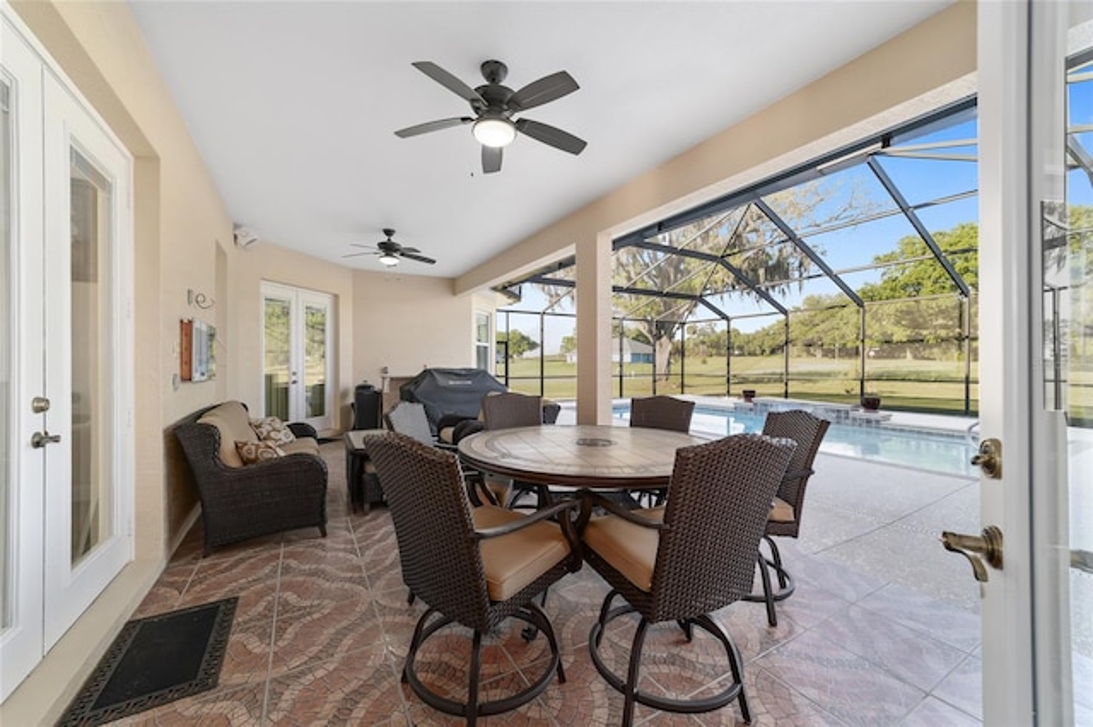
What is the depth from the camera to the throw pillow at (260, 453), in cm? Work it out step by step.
Edge pixels: (237, 453), (285, 453)
Actual size across the view ≈ 33.4 cm
Apparent size = 285 − 237 = 48 px
Focal length ≈ 420 px
Depth = focal length × actual size ÷ apparent size = 420 × 33.4 ÷ 48 = 292.2 cm
